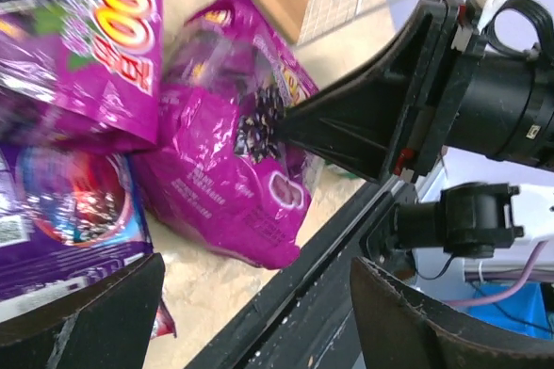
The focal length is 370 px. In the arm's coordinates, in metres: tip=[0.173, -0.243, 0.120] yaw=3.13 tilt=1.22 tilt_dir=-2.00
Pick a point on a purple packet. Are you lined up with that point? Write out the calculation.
Purple packet: at (57, 223)
Going straight down, the gripper lands at: (119, 267)
Offset right in the picture: about -0.050 m
Offset up in the picture: about 0.018 m
Picture right, in the arm's axes = (cos(yaw), sin(yaw)) = (cos(3.13), sin(3.13)) = (-1.000, 0.012)
Picture up, in the arm's axes = (-sin(yaw), cos(yaw)) = (-0.012, -1.000)
Move = offset right * picture right + offset up * picture up = -0.050 * (-1.000, 0.012) + 0.018 * (-0.012, -1.000) = (0.050, -0.019) m
Goal = tip + move = (0.173, -0.243) + (0.050, -0.019) = (0.223, -0.262) m
Distance to move = sqrt(0.050^2 + (-0.019)^2) = 0.053 m
Lined up (within 0.02 m)? 0.053 >= 0.02, so no
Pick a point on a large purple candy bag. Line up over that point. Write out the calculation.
Large purple candy bag: at (219, 181)
Going straight down, the gripper lands at: (119, 267)
Offset right in the picture: about 0.017 m
Offset up in the picture: about 0.045 m
Picture right, in the arm's axes = (cos(yaw), sin(yaw)) = (cos(3.13), sin(3.13)) = (-1.000, 0.012)
Picture up, in the arm's axes = (-sin(yaw), cos(yaw)) = (-0.012, -1.000)
Move = offset right * picture right + offset up * picture up = 0.017 * (-1.000, 0.012) + 0.045 * (-0.012, -1.000) = (-0.018, -0.045) m
Goal = tip + move = (0.173, -0.243) + (-0.018, -0.045) = (0.155, -0.288) m
Distance to move = sqrt((-0.018)^2 + (-0.045)^2) = 0.048 m
Lined up to begin with (within 0.02 m)? 0.048 >= 0.02, so no
